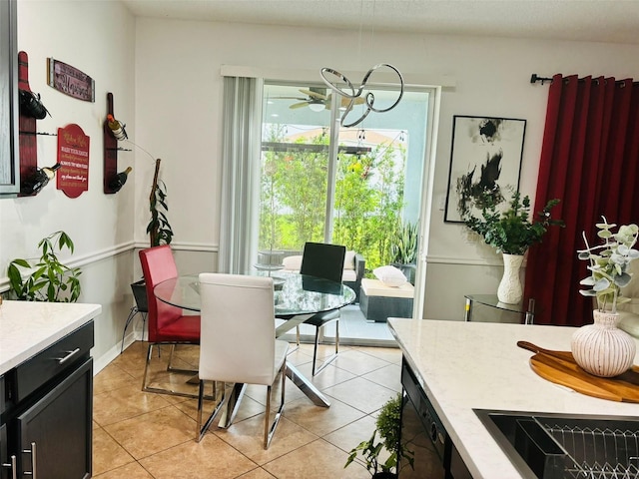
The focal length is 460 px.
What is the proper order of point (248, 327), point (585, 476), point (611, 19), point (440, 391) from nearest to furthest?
1. point (585, 476)
2. point (440, 391)
3. point (248, 327)
4. point (611, 19)

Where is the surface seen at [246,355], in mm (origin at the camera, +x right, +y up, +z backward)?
(-379, -600, -2375)

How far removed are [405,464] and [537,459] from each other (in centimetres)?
76

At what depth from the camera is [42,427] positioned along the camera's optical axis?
59.1 inches

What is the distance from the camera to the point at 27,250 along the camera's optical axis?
2506mm

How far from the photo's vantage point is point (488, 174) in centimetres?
399

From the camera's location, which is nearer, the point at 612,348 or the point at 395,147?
the point at 612,348

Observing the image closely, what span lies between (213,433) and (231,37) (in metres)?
3.09

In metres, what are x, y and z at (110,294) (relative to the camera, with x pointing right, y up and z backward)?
(-1.63, -0.43, -3.59)

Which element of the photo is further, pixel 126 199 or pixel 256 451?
pixel 126 199

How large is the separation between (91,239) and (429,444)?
279cm

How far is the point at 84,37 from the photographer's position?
3.03 m

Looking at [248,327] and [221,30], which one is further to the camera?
[221,30]

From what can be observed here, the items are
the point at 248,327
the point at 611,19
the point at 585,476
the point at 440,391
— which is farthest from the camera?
the point at 611,19

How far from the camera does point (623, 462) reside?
1.04 metres

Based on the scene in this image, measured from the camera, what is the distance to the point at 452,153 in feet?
13.1

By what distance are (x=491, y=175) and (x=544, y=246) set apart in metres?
0.76

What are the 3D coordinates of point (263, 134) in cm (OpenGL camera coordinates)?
(-50, 94, -409)

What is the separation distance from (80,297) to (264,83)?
2274mm

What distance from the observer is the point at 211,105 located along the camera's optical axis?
155 inches

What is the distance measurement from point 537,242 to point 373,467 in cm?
256

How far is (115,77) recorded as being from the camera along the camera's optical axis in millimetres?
3527

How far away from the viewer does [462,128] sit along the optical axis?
3.96 meters
